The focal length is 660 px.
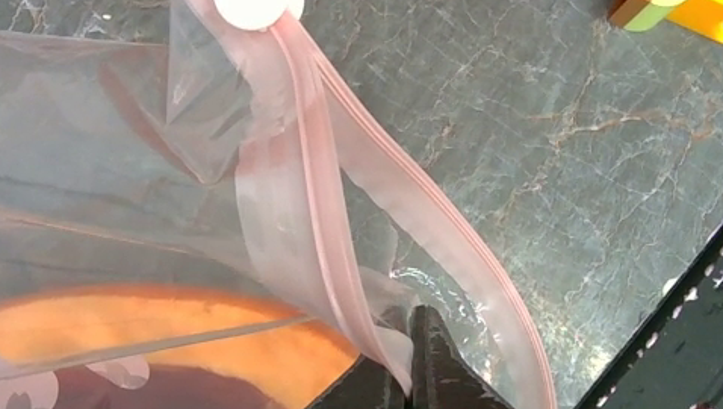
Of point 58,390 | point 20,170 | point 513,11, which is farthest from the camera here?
point 513,11

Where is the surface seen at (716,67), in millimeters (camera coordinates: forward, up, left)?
(348, 76, -197)

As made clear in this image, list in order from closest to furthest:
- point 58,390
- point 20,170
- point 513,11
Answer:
point 58,390 < point 20,170 < point 513,11

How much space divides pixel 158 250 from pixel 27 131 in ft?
0.266

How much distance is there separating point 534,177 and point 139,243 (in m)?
0.195

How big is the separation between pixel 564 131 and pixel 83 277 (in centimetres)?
24.6

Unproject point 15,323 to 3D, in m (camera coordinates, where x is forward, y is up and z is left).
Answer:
(0.304, -0.054, 0.154)

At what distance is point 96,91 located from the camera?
322 millimetres

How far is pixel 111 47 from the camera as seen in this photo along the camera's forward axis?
329 millimetres

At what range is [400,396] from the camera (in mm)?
96

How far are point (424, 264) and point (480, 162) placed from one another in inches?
2.35

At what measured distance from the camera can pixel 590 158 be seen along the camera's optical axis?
33.5 cm

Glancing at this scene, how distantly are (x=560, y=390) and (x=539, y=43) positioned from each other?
7.10 inches

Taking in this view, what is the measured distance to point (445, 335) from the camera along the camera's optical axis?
125mm

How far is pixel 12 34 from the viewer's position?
0.327 metres

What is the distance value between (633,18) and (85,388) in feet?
1.055

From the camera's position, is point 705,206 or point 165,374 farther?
point 705,206

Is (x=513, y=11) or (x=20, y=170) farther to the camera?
(x=513, y=11)

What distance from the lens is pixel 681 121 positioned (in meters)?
0.342

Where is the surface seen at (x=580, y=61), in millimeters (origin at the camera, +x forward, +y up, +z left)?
(344, 76, -117)

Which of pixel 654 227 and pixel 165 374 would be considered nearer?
pixel 165 374

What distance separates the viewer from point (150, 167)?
317mm

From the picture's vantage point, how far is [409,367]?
107 millimetres
